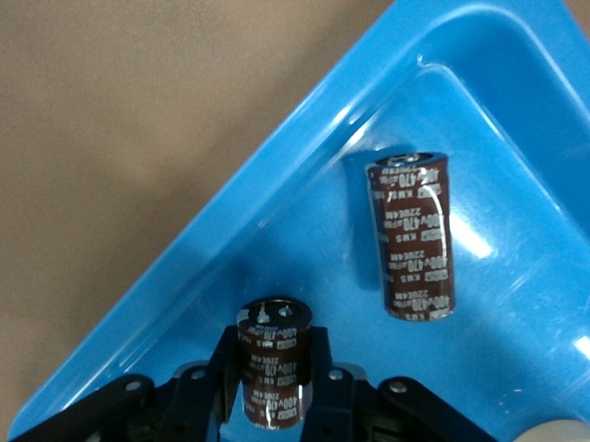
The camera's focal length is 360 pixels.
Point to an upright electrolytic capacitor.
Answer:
(273, 354)
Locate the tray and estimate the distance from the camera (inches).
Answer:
(305, 211), 6 inches
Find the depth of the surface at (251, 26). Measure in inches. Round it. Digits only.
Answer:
5
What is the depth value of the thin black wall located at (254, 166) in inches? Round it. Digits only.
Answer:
no thin black wall in view
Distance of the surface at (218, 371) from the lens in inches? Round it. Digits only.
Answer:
5
